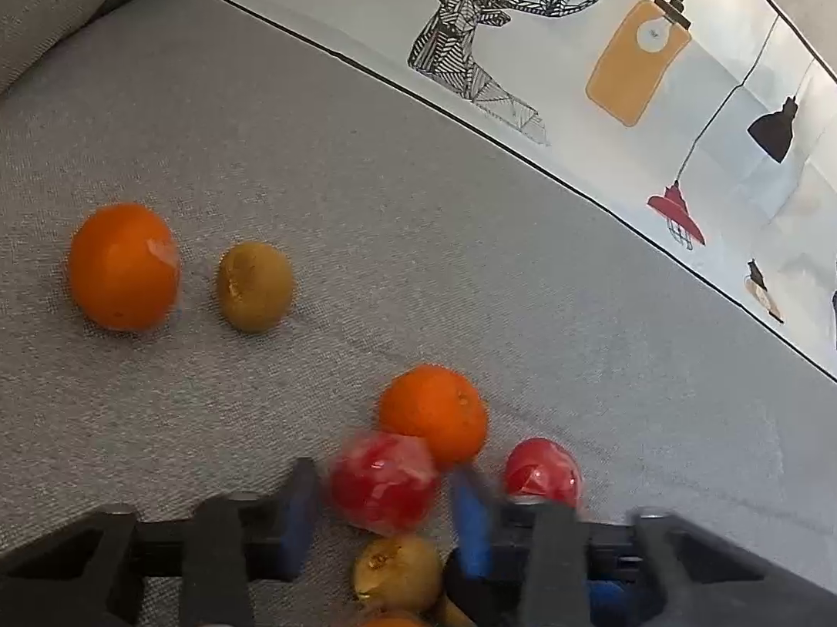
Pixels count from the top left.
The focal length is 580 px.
Query: Discarding the one that sits higher in the picture, which of the red fruit at pixel x=384, y=480 or the small brown fruit at pixel x=256, y=275 is kept?
Result: The red fruit.
Query: If this picture were rotated 180 degrees, would the small brown fruit at pixel x=256, y=275 end up to the right or left of the orange fruit at pixel x=123, y=268?
Result: Left.
Query: If a marble started at the small brown fruit at pixel x=256, y=275 and rolled straight toward the left edge of the photo, would it cross the photo's centre line?
Result: No.
Query: To crop this photo so the orange fruit at pixel x=123, y=268 is cut out but the red fruit at pixel x=384, y=480 stays in, which side should be trimmed: right or left?
Result: Left.
Query: Trimming the image upward from its lower edge, which of the red fruit at pixel x=384, y=480 or the small brown fruit at pixel x=256, y=275 is the first to be trimmed off?
Result: The red fruit.
